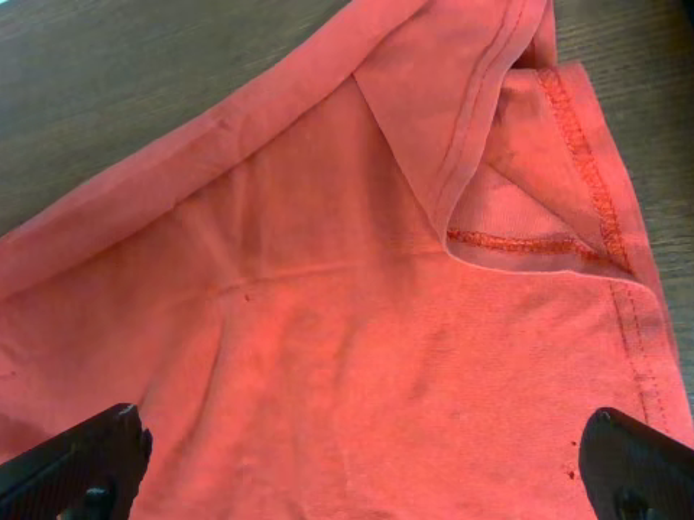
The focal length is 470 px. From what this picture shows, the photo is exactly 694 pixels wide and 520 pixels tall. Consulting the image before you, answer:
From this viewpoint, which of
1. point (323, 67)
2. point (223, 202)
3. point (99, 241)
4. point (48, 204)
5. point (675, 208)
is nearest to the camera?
point (675, 208)

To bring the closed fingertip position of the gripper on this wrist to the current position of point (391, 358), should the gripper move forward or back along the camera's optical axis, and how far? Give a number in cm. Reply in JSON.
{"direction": "forward", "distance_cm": 10.2}

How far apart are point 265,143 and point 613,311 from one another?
0.165 m

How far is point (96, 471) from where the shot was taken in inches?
3.14

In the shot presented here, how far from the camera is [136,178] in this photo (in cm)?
23.5

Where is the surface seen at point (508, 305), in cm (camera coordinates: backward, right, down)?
(-18.3, 6.4, 1.8)

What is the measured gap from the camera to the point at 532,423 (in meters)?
0.178

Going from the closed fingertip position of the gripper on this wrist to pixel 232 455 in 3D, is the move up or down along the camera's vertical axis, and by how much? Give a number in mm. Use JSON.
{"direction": "down", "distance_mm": 58}

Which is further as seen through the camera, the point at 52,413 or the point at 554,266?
the point at 52,413

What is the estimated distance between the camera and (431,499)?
194 millimetres

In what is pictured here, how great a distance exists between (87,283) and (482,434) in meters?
0.216

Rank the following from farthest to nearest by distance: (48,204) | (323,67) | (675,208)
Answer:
(48,204)
(323,67)
(675,208)

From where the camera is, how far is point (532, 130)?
0.180 m

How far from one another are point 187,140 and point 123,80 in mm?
72

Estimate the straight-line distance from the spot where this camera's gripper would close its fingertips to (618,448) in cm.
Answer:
4.7

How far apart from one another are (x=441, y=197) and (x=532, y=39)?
72mm

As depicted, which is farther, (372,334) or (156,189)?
(156,189)

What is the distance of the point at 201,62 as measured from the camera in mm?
243

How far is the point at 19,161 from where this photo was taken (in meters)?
0.285

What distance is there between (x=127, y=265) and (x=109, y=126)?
79 millimetres

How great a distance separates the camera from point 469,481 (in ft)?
0.613

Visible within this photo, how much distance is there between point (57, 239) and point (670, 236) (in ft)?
0.948

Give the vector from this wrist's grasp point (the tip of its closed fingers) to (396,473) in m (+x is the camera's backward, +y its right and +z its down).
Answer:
(-0.102, 0.018, 0.056)

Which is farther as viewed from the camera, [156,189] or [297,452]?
[156,189]

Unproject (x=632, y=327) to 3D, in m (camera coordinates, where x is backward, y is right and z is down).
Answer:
(-0.167, 0.104, 0.025)

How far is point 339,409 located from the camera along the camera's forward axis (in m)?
0.205

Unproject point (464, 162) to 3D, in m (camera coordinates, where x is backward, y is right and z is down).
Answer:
(-0.185, 0.047, -0.039)
